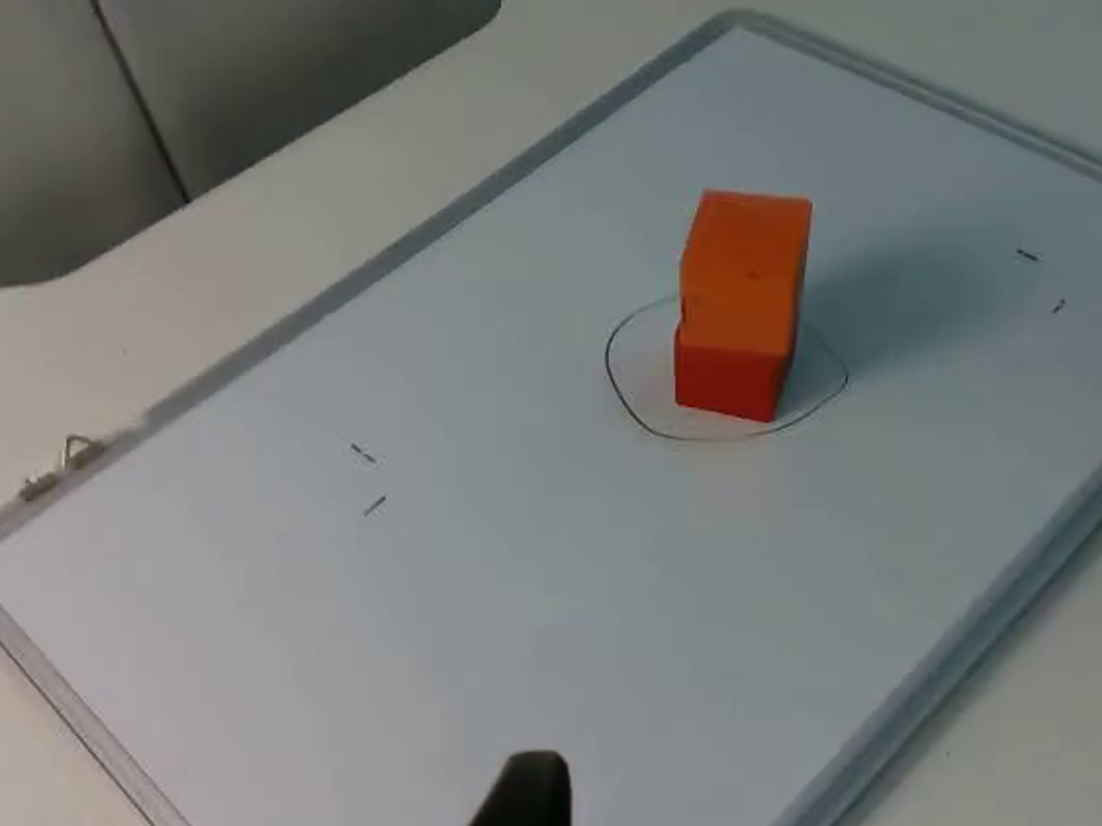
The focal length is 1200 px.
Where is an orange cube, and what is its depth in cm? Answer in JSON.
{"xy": [744, 255], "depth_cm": 51.2}
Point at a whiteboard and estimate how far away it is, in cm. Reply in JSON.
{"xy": [406, 558], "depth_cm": 55.7}
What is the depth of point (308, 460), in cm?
59.8
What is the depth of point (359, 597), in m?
0.546
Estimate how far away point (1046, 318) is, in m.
0.618
